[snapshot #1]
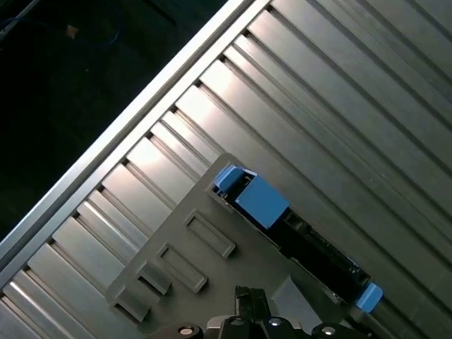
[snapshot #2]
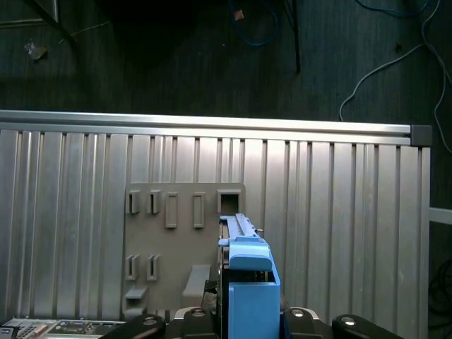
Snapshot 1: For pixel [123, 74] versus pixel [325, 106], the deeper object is pixel [123, 74].
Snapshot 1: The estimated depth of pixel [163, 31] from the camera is one hundred nineteen centimetres.
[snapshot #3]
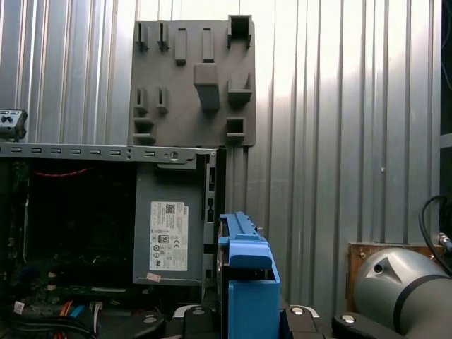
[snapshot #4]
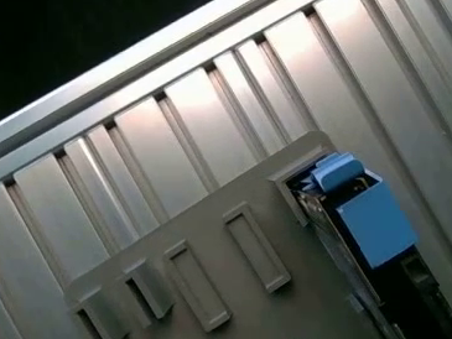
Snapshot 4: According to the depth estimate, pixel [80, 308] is thirty-two centimetres from the camera.
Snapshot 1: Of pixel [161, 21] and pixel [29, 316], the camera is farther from pixel [161, 21].
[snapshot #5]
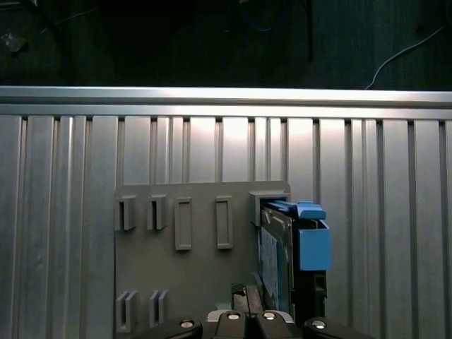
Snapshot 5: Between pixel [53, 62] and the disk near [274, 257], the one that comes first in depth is the disk near [274, 257].
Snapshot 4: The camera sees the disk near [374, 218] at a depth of seventeen centimetres.
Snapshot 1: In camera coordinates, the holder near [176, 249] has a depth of thirty-two centimetres.
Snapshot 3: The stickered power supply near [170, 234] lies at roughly thirty-two centimetres from the camera.
